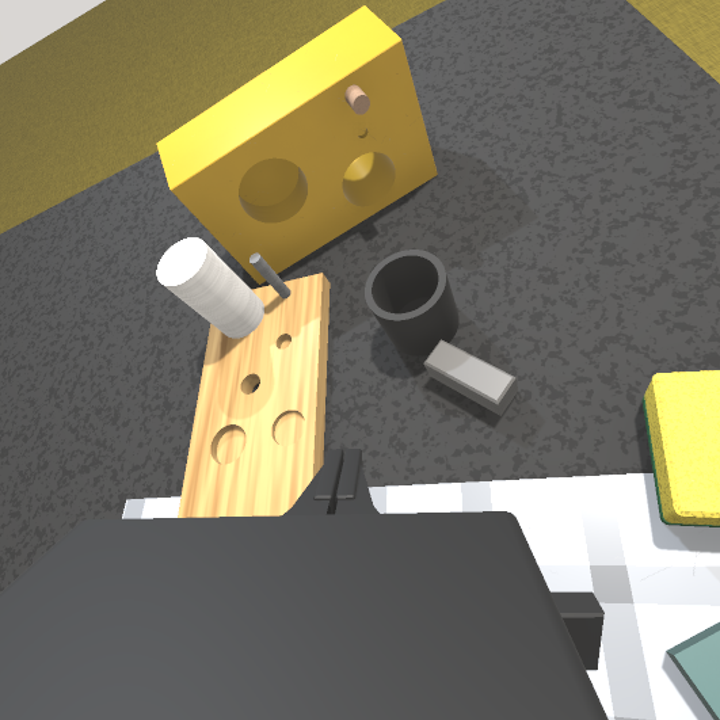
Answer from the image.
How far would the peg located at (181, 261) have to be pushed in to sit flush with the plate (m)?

0.066

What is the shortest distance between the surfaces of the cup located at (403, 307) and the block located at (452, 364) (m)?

0.005

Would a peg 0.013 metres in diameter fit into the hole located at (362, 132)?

No.

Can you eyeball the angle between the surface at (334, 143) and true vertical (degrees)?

0

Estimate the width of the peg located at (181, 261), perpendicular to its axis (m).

0.037

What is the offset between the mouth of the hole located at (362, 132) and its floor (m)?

0.004

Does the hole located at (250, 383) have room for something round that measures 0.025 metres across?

No.

